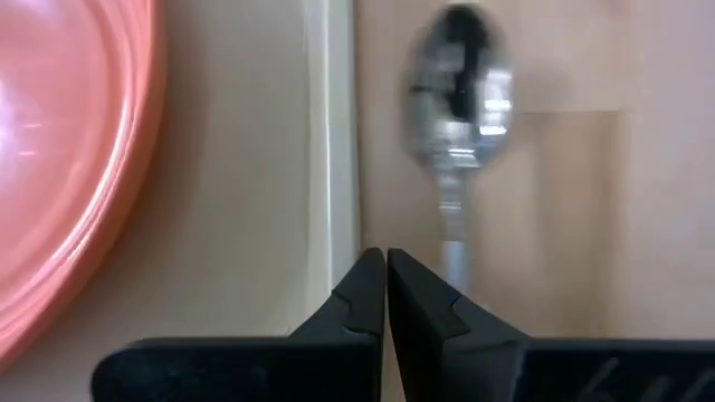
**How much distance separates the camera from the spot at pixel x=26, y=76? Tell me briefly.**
Somewhere near 14.4 cm.

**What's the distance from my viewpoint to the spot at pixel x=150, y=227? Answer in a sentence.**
That's 13.3 cm.

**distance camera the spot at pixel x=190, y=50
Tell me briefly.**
14.3 cm or so.

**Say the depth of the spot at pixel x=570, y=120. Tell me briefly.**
Approximately 13.0 cm.

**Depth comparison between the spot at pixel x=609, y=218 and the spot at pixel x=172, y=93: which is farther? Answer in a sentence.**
The spot at pixel x=172, y=93 is deeper.

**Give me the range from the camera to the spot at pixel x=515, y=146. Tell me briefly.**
13.0 cm.

